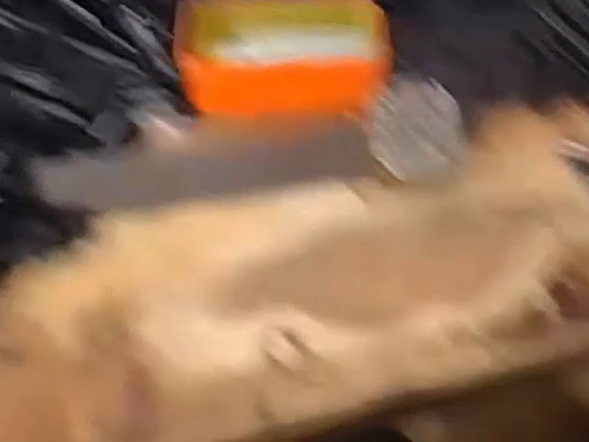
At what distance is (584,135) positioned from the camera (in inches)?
20.58

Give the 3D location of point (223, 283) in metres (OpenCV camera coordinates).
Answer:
(-0.041, 0.037, 0.498)

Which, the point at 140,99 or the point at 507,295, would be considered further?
the point at 140,99

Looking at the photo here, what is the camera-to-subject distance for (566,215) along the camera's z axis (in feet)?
1.623

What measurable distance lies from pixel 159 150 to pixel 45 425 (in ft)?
0.639

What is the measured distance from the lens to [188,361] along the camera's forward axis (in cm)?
46.8

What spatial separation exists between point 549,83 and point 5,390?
41.4 centimetres

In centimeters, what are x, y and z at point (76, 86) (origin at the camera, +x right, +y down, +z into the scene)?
(-15.0, -9.7, 56.5)

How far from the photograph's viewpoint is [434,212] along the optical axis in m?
0.510

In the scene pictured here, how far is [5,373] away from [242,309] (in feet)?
0.432

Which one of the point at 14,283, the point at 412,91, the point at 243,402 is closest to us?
the point at 243,402

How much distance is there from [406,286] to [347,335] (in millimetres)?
50

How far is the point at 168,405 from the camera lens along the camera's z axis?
45.4cm

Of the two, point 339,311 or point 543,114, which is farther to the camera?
point 543,114

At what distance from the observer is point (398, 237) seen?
0.505 m

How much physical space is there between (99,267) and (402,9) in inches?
11.83

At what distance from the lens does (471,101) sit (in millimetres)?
555

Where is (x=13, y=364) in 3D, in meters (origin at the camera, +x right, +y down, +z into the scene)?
(-0.153, 0.077, 0.474)

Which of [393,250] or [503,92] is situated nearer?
[393,250]

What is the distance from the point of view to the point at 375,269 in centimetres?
49.6

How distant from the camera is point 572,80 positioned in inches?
22.04

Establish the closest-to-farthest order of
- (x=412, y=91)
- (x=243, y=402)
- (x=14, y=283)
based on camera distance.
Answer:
(x=243, y=402) < (x=14, y=283) < (x=412, y=91)

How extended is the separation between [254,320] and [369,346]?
71 mm
